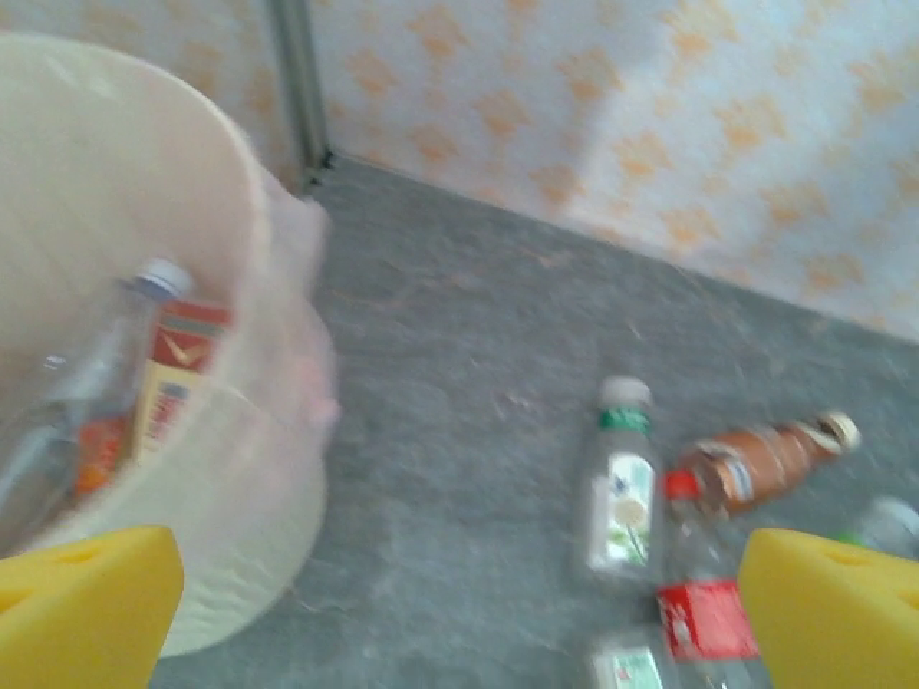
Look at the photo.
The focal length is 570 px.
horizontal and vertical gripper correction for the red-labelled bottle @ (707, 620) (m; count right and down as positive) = +0.163, +0.249
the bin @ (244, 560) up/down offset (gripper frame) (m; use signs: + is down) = +0.175
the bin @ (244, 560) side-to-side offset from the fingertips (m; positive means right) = -0.121
